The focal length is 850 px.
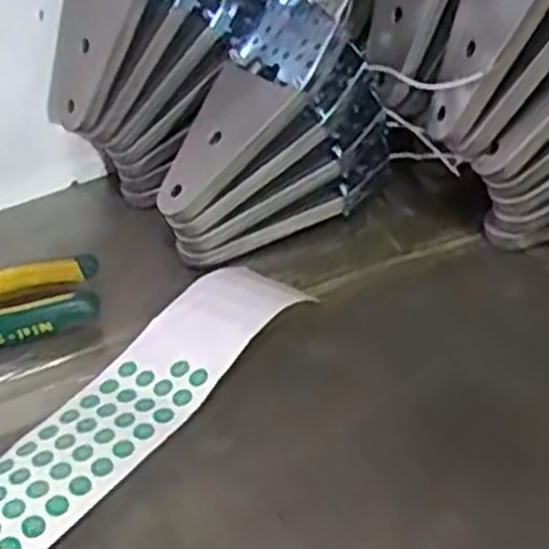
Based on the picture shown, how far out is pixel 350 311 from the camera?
1.503 feet

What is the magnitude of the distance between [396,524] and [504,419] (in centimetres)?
7.8

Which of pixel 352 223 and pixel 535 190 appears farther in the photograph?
pixel 352 223

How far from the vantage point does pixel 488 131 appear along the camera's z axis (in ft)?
1.485

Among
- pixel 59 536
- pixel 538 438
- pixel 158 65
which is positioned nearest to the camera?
pixel 59 536

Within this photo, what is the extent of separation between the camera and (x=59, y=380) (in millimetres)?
423

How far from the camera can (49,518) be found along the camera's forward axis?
0.353m

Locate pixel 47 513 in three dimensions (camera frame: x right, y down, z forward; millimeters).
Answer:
(-96, 102, 354)

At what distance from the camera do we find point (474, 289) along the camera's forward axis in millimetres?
465

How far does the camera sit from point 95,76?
474 millimetres

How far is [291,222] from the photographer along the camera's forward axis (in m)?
0.499

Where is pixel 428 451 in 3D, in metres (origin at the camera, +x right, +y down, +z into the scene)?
(0.068, 0.079, 0.385)

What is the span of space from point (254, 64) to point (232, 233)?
96mm

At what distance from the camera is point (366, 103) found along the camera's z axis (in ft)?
1.588

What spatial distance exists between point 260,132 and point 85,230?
151mm

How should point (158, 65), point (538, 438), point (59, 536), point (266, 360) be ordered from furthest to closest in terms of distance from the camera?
point (158, 65), point (266, 360), point (538, 438), point (59, 536)

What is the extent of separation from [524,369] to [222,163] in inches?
7.41

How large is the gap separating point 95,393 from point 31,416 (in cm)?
3.3

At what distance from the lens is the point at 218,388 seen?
40.6 centimetres

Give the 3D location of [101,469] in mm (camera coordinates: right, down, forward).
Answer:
(-77, 86, 371)

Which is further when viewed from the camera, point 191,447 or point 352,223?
point 352,223

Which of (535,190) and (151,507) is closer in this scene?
(151,507)

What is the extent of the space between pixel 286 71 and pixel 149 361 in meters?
0.173
